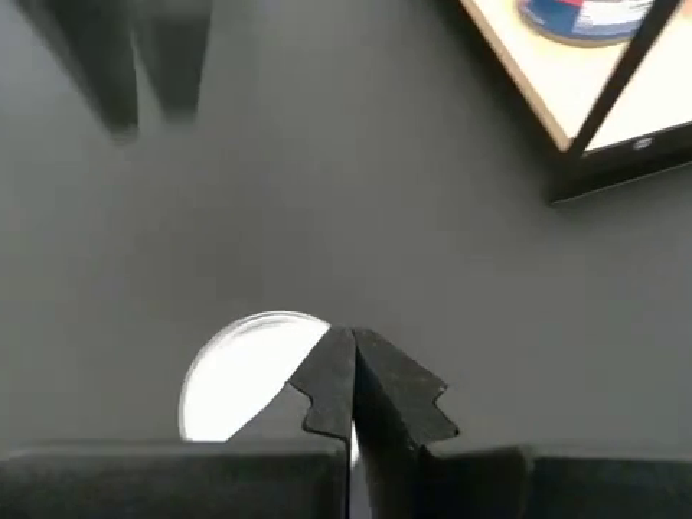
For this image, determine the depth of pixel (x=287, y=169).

30.3cm

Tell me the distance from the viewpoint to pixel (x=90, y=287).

27.3cm

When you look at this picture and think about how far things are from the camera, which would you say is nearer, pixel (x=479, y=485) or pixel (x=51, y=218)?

pixel (x=479, y=485)

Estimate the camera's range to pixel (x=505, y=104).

31.5cm

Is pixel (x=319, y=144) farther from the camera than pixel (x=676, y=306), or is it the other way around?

pixel (x=319, y=144)

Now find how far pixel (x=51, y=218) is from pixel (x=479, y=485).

33.2cm

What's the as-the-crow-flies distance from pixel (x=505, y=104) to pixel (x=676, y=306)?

15.5cm

